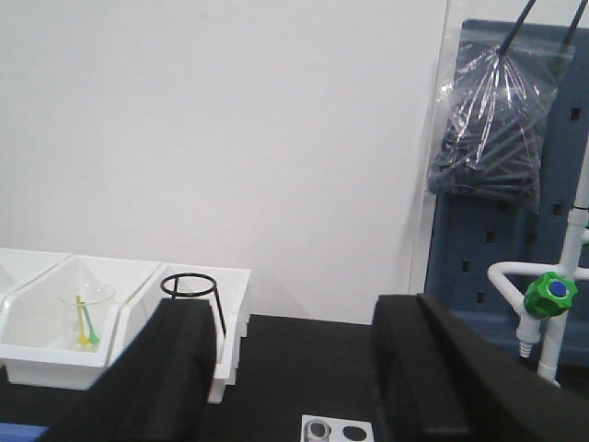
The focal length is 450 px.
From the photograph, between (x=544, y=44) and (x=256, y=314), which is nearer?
(x=544, y=44)

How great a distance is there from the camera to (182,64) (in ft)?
2.528

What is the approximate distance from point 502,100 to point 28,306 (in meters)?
0.751

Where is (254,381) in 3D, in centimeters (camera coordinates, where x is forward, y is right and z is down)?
(66.5, -5.8, 24.8)

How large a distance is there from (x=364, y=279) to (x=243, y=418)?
349mm

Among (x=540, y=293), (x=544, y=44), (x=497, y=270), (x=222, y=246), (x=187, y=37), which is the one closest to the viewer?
(x=540, y=293)

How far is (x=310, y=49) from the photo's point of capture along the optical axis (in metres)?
0.755

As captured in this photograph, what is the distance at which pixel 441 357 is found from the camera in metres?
0.090

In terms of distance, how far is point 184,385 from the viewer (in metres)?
0.082

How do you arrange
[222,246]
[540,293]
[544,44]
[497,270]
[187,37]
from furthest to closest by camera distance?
[222,246]
[187,37]
[544,44]
[497,270]
[540,293]

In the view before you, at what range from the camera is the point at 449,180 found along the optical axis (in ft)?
2.300

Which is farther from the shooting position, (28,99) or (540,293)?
(28,99)

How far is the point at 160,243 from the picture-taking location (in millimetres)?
849

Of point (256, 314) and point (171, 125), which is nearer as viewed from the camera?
point (171, 125)

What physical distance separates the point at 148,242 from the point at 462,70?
24.16 inches

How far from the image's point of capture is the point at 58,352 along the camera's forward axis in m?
0.590

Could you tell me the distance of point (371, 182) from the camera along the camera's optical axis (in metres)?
0.803

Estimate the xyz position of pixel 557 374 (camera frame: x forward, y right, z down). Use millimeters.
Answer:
(738, 415, 262)

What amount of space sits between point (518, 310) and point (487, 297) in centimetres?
28.0

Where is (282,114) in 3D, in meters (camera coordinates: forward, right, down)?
(0.783, -0.022, -0.161)

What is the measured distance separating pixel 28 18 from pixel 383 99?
60.1 cm

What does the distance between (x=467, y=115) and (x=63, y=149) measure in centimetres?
68.0

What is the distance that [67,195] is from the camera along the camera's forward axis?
837 mm
